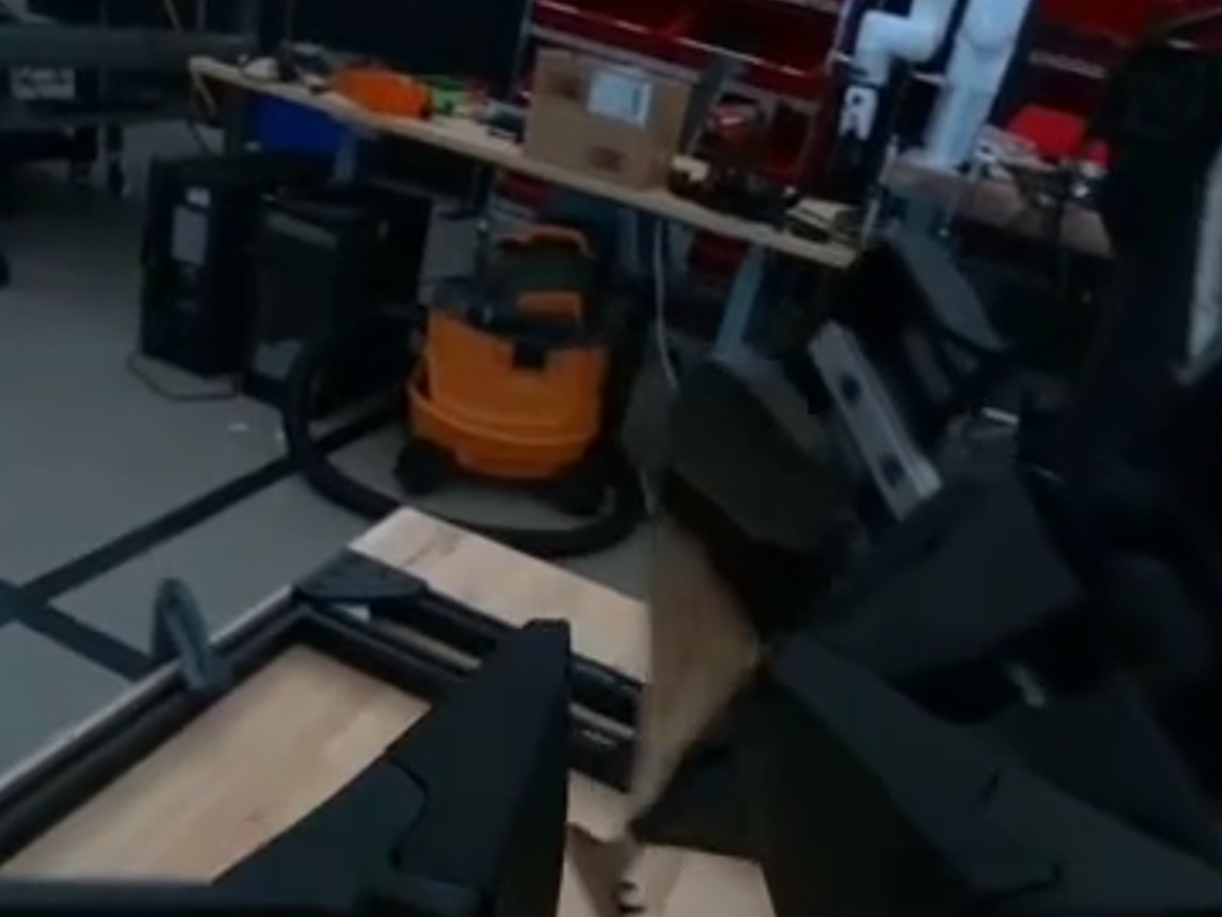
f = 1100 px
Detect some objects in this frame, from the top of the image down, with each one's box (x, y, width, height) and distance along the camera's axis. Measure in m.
- red plastic bin: [679, 0, 159, 102], 3.679 m
- cardboard box: [523, 48, 166, 139], 2.484 m
- blue plastic bin: [251, 95, 99, 61], 3.273 m
- orange shop vacuum: [285, 224, 360, 333], 2.493 m

